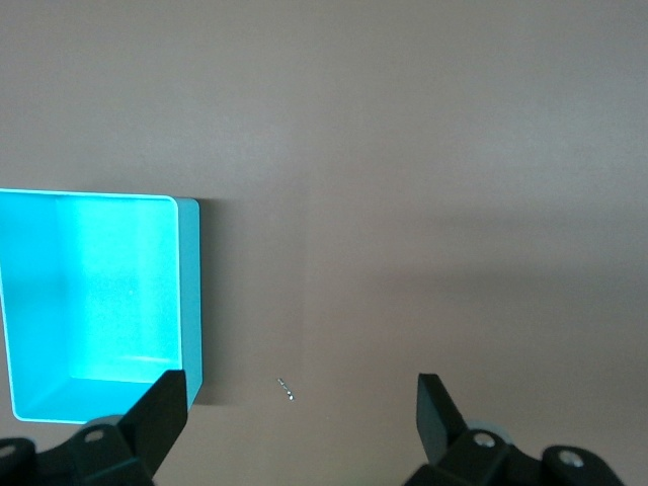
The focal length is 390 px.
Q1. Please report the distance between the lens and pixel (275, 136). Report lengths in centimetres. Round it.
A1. about 56 centimetres

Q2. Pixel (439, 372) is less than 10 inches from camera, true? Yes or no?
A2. no

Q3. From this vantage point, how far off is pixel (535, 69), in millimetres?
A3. about 533 millimetres

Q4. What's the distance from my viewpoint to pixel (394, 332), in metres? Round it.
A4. about 0.61 metres

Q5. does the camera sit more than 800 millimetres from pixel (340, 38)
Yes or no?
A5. no

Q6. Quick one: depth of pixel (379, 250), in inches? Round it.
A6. about 23 inches

